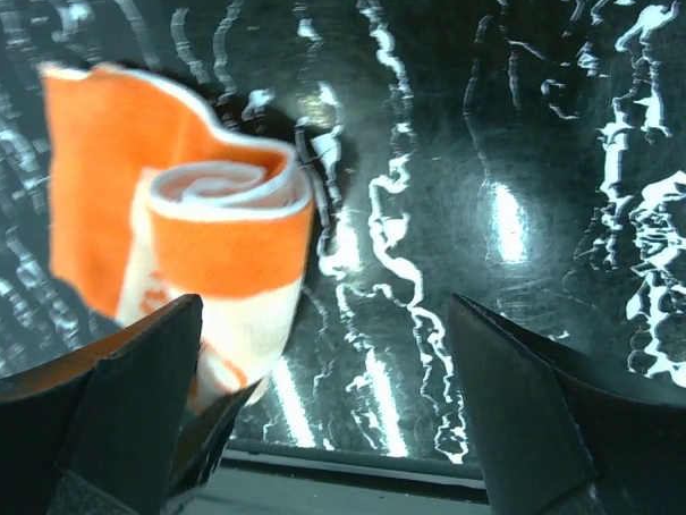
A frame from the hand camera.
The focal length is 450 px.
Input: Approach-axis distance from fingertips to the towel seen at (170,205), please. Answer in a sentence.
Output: The gripper's remaining advance to be level with the towel seen at (170,205) is 6.6 cm.
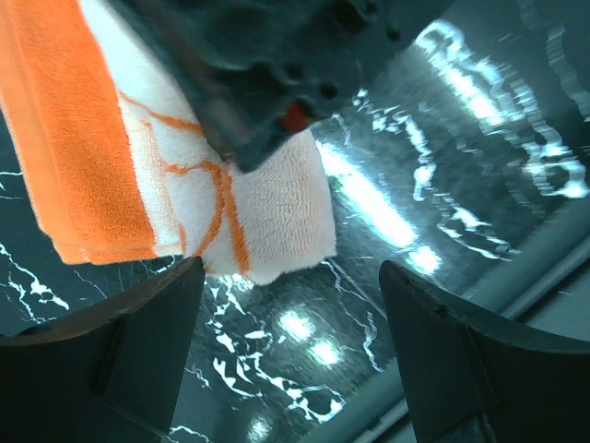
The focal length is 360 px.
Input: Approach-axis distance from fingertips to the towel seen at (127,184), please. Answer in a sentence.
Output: The gripper's remaining advance to be level with the towel seen at (127,184) is 5.7 cm.
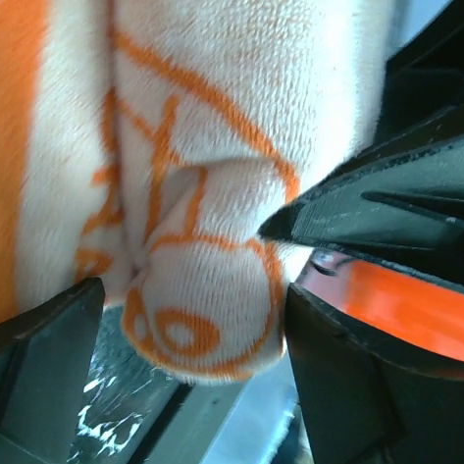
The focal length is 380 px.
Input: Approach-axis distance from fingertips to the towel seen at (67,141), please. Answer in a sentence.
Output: The gripper's remaining advance to be level with the towel seen at (67,141) is 1.9 cm.
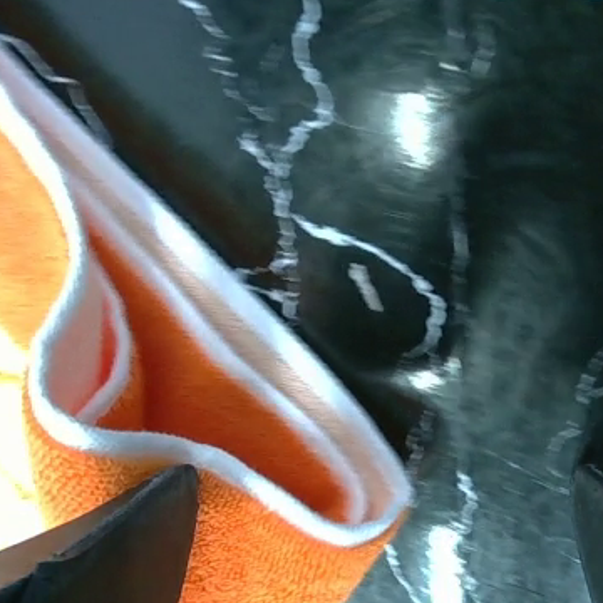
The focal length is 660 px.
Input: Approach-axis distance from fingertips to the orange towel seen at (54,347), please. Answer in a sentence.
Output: The gripper's remaining advance to be level with the orange towel seen at (54,347) is 1.3 cm.
